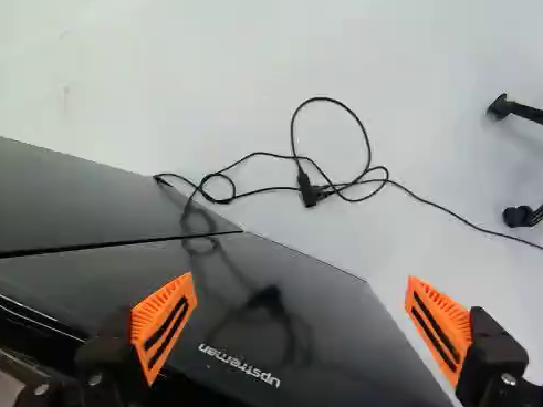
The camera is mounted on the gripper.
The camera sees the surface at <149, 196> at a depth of 0.745 meters.
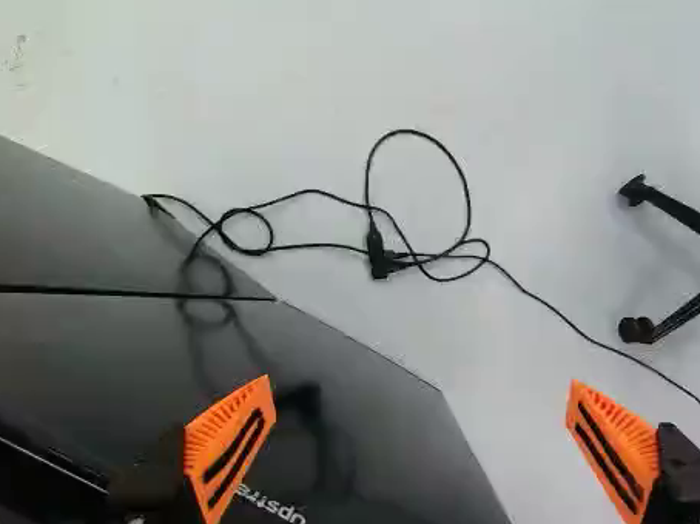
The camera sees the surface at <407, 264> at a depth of 0.951 meters.
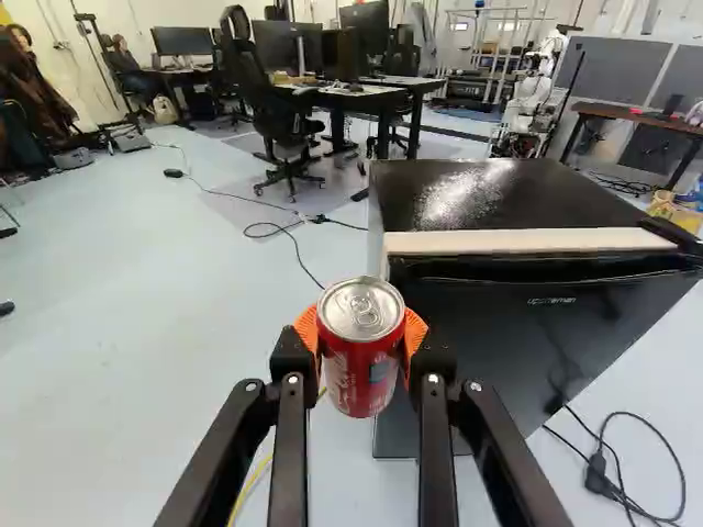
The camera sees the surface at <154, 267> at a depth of 1.552 meters.
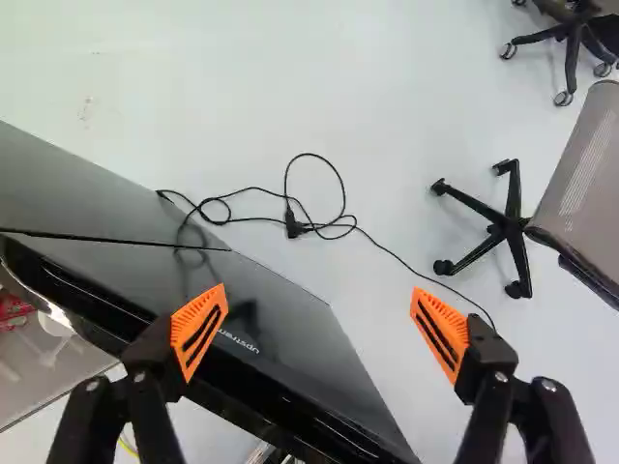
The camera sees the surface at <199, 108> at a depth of 1.038 meters.
